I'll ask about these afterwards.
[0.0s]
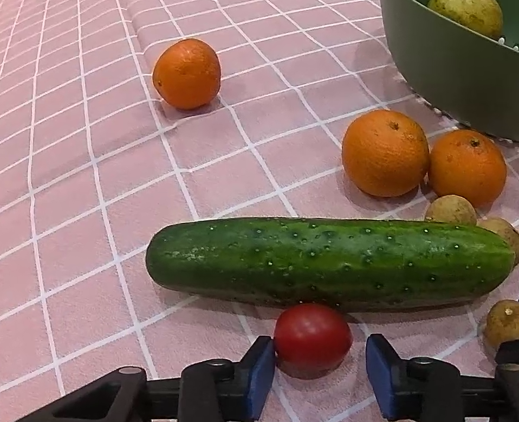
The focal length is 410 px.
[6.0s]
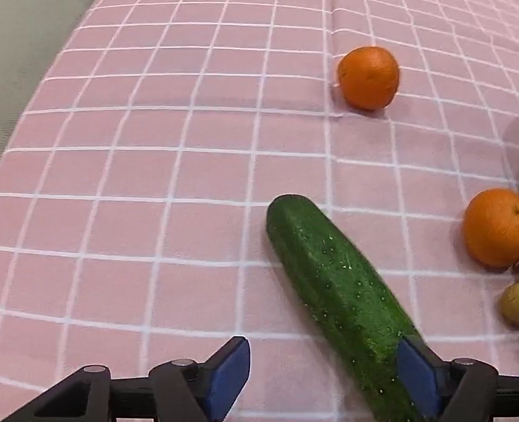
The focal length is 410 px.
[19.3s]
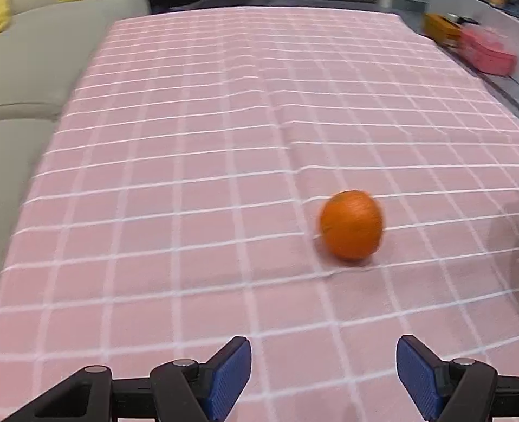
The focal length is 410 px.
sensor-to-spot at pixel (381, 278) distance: 26.6 cm
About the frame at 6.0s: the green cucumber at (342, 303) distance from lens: 17.1 cm
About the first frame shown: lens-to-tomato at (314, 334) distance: 14.6 cm
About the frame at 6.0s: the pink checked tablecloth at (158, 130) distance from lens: 26.6 cm
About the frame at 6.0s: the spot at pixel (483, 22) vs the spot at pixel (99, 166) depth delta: 13.8 cm
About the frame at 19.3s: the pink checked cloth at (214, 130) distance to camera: 40.4 cm
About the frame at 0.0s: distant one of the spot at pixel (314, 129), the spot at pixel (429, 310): the spot at pixel (314, 129)
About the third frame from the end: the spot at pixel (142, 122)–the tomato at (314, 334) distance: 18.5 cm
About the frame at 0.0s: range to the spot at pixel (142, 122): 26.0 cm
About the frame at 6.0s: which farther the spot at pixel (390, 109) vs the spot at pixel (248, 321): the spot at pixel (390, 109)
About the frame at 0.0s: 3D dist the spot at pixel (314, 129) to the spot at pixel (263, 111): 3.7 cm
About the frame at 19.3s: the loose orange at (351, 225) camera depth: 25.6 cm
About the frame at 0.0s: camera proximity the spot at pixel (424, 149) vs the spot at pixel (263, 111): the spot at pixel (424, 149)
